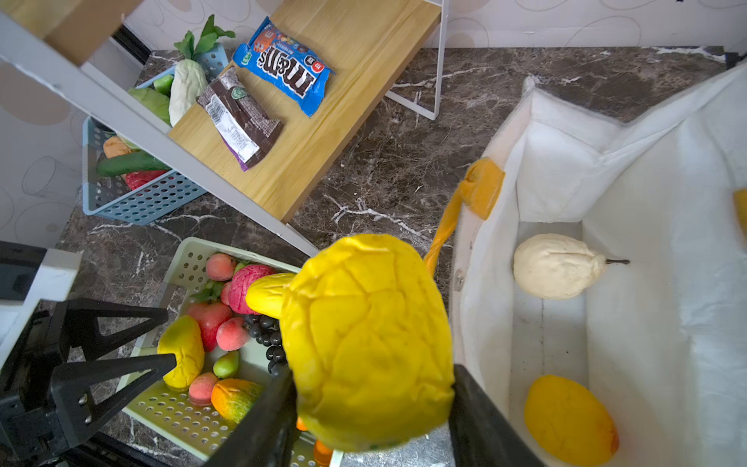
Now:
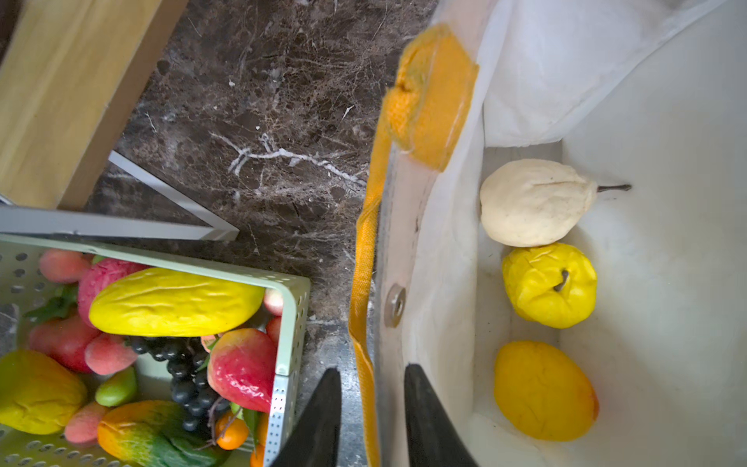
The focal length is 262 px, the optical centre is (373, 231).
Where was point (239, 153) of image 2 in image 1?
[340, 209]
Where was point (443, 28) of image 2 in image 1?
[487, 158]
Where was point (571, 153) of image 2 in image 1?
[589, 232]
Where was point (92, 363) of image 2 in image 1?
[221, 338]
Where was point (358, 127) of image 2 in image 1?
[425, 199]
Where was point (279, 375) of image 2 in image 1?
hidden
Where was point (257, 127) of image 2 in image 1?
[355, 193]
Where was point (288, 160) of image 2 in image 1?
[373, 216]
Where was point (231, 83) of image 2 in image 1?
[342, 165]
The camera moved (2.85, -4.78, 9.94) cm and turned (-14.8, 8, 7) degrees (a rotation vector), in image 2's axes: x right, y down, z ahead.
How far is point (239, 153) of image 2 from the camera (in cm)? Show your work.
Match in image 1: (340, 209)
Lens distortion: small
Corrected for the turn = (340, 209) rotated by (14.8, -8, -7) degrees = (292, 143)
Shift in x = 292 - 239 = 53 px
Pixels from centre = 292 - 373 = -81 px
Depth = (focal length · move right - pixels from centre · move ahead) / shift = (262 · 2.85 - (-81) · 9.94) / 53 = (746.7 - (-805.14)) / 53 = 1551.84 / 53 = 29.3 cm
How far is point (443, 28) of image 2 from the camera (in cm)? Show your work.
Match in image 1: (487, 158)
Lens distortion: small, but non-square pixels can throw off triangulation
Depth by eye ≈ 7.9 cm
